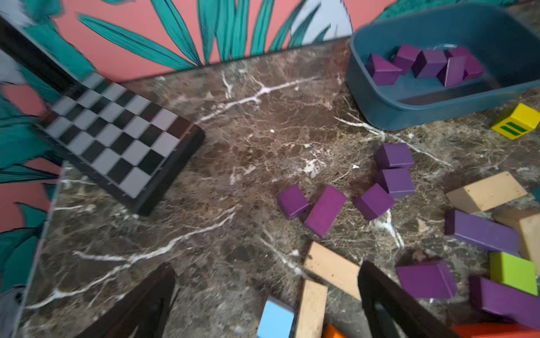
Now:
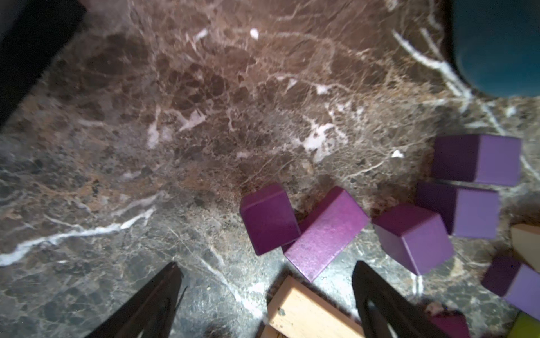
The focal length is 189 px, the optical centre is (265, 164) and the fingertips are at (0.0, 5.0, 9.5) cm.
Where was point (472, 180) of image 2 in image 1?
[389, 165]
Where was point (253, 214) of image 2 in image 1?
[282, 199]
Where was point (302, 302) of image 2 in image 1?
[321, 249]
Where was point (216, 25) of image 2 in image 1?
[255, 131]
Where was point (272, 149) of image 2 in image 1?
[288, 175]
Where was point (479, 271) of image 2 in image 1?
[439, 226]
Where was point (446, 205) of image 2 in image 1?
[381, 179]
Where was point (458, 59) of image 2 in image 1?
[368, 120]
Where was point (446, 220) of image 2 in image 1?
[383, 186]
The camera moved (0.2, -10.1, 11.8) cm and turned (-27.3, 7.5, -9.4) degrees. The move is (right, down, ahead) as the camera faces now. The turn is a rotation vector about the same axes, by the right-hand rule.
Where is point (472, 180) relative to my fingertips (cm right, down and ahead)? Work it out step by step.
In image 1: (389, 165)
Lens distortion: small
Corrected for the turn = (389, 165) rotated by (27.3, -7.5, 9.4) degrees = (371, 92)
Shift in x = 371 - 472 = -101 px
Pixels from centre = 371 - 265 = 106 px
Depth = (focal length · move right - pixels from centre · move ahead) / shift = (189 · 0.2 - 106 · 11.8) / (-101) = (37.8 - 1250.8) / (-101) = -1213 / (-101) = 12.0 cm
Right of the camera = (x - centre x) · depth / focal length = (472 - 265) · 12.0 / 189 = 13.1 cm
Down from the camera = (y - centre y) · depth / focal length = (180 - 164) · 12.0 / 189 = 1.0 cm
Offset = (right, down, depth) - fingertips = (13.1, 1.0, 12.0) - (0.0, 5.0, 9.5) = (13.1, -4.0, 2.5) cm
Between the fingers? no
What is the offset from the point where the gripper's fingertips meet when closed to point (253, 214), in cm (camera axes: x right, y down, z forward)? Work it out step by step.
In image 1: (282, 199)
Lens distortion: small
Corrected for the turn = (282, 199) rotated by (27.3, -7.5, 9.4) degrees = (259, 108)
Shift in y = 108 - 214 = -106 px
Pixels from centre = 108 - 164 = -56 px
Depth = (focal length · move down - pixels from centre · move ahead) / shift = (189 · (-10.1) - (-56) · 11.8) / (-106) = (-1908.9 - (-660.8)) / (-106) = -1248.1 / (-106) = 11.8 cm
Right of the camera ≈ -0.7 cm
Down from the camera ≈ 2.9 cm
Offset = (right, down, depth) - fingertips = (-0.7, 2.9, 11.8) - (0.0, 5.0, 9.5) = (-0.7, -2.1, 2.3) cm
Between the fingers? no
